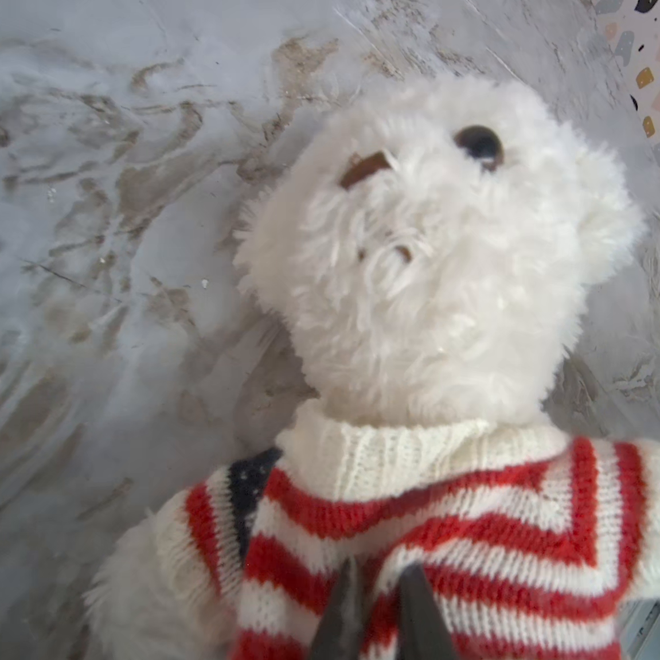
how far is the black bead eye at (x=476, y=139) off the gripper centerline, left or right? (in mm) 29 millimeters to the right.
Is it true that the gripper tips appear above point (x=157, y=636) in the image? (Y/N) Y.
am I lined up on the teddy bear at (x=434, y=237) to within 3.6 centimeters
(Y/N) N.
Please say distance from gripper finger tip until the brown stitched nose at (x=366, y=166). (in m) 0.100 meters.
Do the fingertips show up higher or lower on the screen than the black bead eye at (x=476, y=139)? Lower.
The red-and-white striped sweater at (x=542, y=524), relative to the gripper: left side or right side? Right.
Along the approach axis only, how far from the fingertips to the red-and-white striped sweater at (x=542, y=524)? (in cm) 0.8 centimeters.
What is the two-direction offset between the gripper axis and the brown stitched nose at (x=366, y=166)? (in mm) 2 millimeters to the left, 85 millimeters up.
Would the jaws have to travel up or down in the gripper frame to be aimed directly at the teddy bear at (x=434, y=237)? Up.
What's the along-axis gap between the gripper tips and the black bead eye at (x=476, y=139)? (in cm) 6.2 centimeters.
